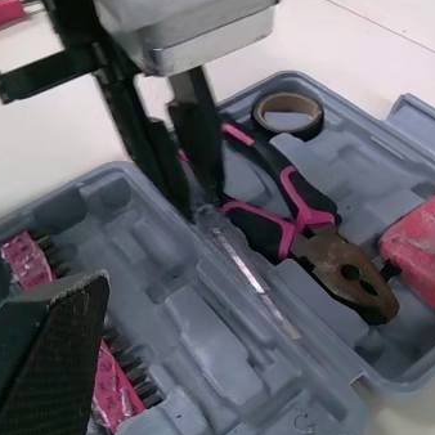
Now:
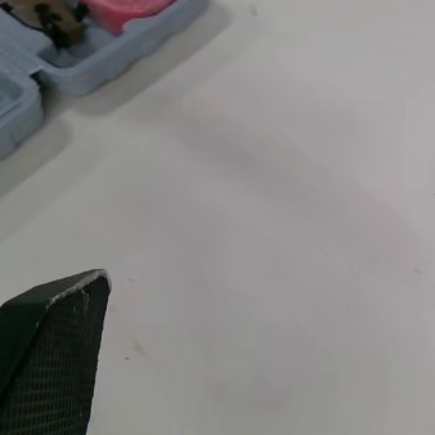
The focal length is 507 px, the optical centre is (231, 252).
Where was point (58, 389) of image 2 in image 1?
on the gripper
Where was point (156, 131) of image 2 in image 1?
out of view
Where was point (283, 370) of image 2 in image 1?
out of view
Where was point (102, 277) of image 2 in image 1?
on the gripper
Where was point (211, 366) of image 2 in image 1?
out of view
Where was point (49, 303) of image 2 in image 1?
on the gripper
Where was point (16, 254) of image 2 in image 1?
out of view
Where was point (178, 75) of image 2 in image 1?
out of view
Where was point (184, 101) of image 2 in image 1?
out of view
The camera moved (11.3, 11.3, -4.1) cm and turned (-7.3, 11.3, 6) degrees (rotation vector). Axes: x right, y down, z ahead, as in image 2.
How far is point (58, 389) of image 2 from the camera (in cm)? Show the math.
In image 1: it moves with the camera, so can't triangulate
Depth ≈ 7.4 cm
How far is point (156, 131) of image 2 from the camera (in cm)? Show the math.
In image 1: out of view, so can't triangulate
Depth ≈ 25.4 cm
